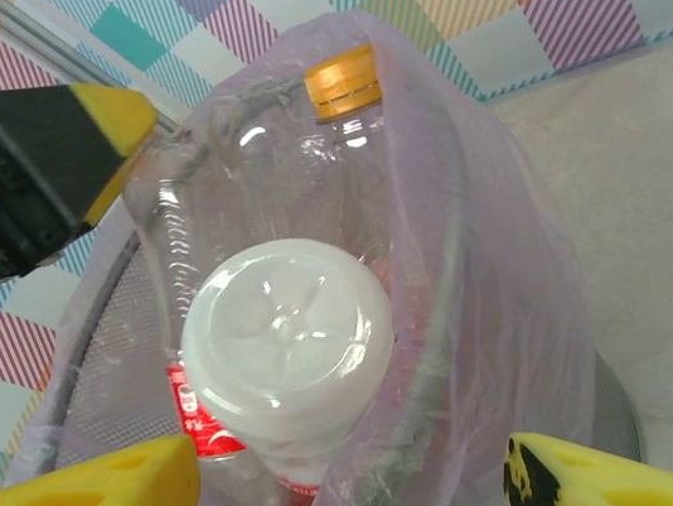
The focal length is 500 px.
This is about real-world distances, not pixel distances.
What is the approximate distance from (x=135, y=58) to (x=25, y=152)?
0.627 metres

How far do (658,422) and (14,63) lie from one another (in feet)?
2.910

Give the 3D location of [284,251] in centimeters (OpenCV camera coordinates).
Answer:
(-1.5, 0.0, 14.0)

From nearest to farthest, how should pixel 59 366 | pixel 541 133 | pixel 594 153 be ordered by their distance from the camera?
pixel 59 366 → pixel 594 153 → pixel 541 133

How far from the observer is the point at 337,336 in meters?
0.129

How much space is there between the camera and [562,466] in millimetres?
73

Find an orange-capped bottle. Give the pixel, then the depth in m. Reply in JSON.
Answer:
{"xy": [342, 88], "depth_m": 0.181}

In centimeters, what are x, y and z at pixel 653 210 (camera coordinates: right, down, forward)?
(25.0, -3.4, 38.7)

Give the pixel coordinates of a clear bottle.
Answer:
(279, 186)

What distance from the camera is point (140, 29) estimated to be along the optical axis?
687mm

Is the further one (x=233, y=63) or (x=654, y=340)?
(x=233, y=63)

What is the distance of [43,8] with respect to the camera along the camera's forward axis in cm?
70.4

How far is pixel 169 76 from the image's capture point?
759 millimetres

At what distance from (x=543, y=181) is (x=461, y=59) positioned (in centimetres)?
19.3

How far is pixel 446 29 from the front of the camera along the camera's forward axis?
21.59 inches

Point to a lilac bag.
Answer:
[518, 234]

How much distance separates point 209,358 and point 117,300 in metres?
0.201

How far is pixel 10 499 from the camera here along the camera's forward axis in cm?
6.6

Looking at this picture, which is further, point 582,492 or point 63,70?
point 63,70

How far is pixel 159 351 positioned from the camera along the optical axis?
12.10 inches
